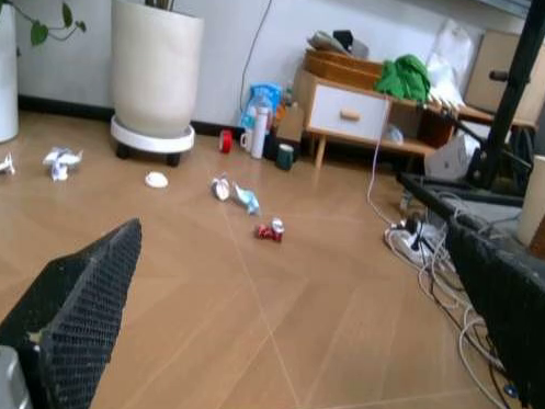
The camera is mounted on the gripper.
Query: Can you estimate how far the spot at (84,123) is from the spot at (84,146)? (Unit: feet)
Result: 1.0 ft.
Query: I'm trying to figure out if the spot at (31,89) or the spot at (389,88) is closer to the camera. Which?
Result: The spot at (31,89).
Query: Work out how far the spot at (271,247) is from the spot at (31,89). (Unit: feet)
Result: 4.9 ft.
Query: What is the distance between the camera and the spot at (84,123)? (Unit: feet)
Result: 6.1 ft.
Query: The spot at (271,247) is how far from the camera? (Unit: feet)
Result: 4.1 ft.
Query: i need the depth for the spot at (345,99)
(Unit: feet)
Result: 6.7 ft.
